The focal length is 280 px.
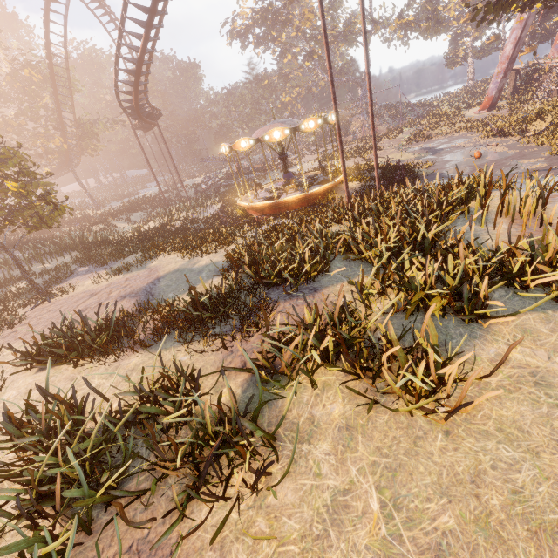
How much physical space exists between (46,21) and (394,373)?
41.2 metres

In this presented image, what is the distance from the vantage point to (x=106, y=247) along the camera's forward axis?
17.9 m

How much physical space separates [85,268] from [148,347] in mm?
10839

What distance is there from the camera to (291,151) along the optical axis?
59.3m

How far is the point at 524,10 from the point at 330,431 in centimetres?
3087

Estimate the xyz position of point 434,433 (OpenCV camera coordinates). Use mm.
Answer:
(2031, 2019, 3641)

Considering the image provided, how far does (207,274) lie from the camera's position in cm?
1016

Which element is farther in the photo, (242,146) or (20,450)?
(242,146)

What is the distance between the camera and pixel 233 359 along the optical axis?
5.86 m

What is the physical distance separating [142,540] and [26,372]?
258 inches

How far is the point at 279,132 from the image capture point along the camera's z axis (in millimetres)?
15117

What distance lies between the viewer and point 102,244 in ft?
59.3

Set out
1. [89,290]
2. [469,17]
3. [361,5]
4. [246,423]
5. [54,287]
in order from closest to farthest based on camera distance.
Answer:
[246,423] < [361,5] < [89,290] < [54,287] < [469,17]

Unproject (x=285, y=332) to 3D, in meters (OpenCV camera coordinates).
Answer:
(0.14, 1.19, 6.18)

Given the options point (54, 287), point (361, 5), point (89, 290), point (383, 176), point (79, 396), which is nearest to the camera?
point (79, 396)

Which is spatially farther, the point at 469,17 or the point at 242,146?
the point at 469,17

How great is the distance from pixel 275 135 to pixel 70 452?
50.9ft

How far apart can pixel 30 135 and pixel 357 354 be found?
47949 mm

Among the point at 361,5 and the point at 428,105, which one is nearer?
the point at 361,5

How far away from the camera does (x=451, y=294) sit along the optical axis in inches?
201

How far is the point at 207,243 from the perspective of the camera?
13.5 metres

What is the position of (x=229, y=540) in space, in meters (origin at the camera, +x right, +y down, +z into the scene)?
(-0.57, 3.01, 3.21)

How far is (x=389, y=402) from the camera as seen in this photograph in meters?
4.17
